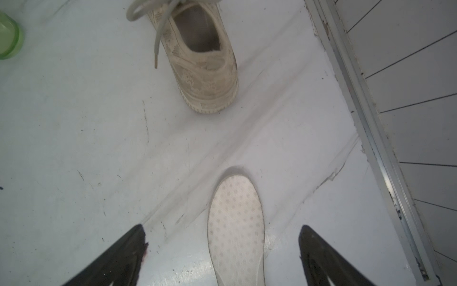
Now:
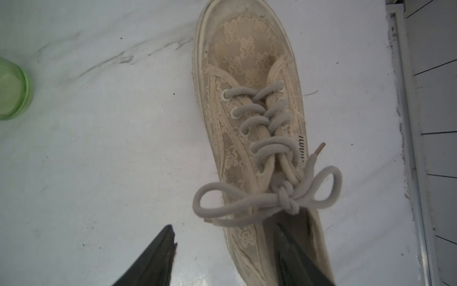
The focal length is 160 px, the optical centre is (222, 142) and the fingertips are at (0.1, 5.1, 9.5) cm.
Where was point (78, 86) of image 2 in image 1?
[54, 22]
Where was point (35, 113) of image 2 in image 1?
[27, 49]
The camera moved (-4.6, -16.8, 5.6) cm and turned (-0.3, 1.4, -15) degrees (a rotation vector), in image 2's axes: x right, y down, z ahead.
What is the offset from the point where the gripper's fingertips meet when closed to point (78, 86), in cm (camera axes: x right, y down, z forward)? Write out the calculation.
In image 1: (54, 22)
Lens distortion: small
Without the rotation = (54, 22) rotated by (0.3, -1.4, 15) degrees = (83, -23)
Shift in y = -23 − 86 = -109 px
Pixels from centre = -23 − 142 = -165 px
Depth = (focal length × move down − pixels from centre × move ahead) ÷ shift = (160 × (-16.8) − (-165) × 5.6) ÷ (-109) = (-2688 − (-924)) ÷ (-109) = -1764 ÷ (-109) = 16.2 cm
Right of the camera ≈ -14.6 cm
Down from the camera ≈ -5.3 cm
From the fingertips = (right, down, depth) − fingertips = (-14.6, -5.3, 16.2) − (0.1, 5.1, 9.5) = (-14.7, -10.4, 6.7) cm
Would closing now pinch that exact spot? no
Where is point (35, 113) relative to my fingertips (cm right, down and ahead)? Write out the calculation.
In image 1: (27, 49)
Lens distortion: small
Without the rotation = (27, 49) rotated by (0.3, -1.4, 15) degrees = (49, -4)
Shift in y = -4 − 113 = -117 px
Pixels from centre = -4 − 142 = -146 px
Depth = (focal length × move down − pixels from centre × move ahead) ÷ shift = (160 × (-16.8) − (-146) × 5.6) ÷ (-117) = (-2688 − (-817.6)) ÷ (-117) = -1870.4 ÷ (-117) = 16.0 cm
Right of the camera = (x − centre x) × depth ÷ focal length = (35 − 222) × 16.0 ÷ 160 = -18.7 cm
Down from the camera = (y − centre y) × depth ÷ focal length = (113 − 142) × 16.0 ÷ 160 = -2.9 cm
From the fingertips = (right, down, depth) − fingertips = (-18.7, -2.9, 16.0) − (0.1, 5.1, 9.5) = (-18.8, -8.0, 6.5) cm
Would closing now pinch that exact spot? no
